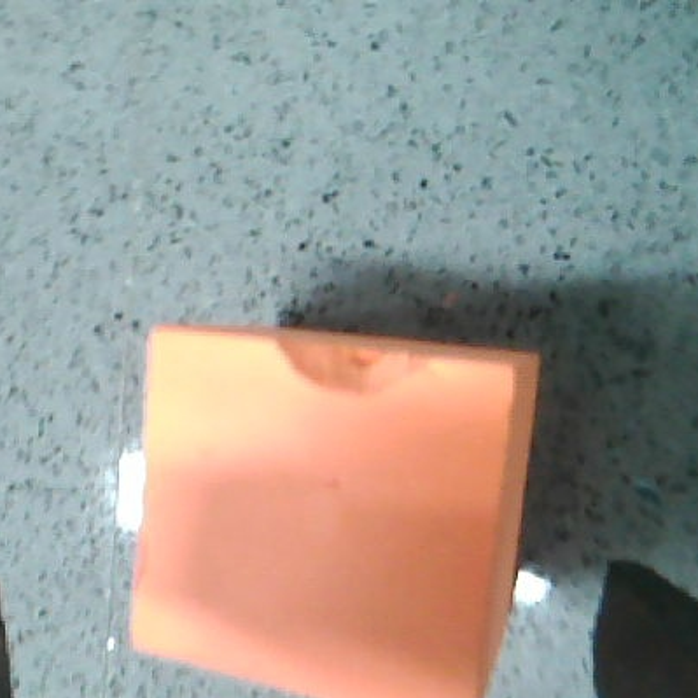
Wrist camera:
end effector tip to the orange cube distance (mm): 22
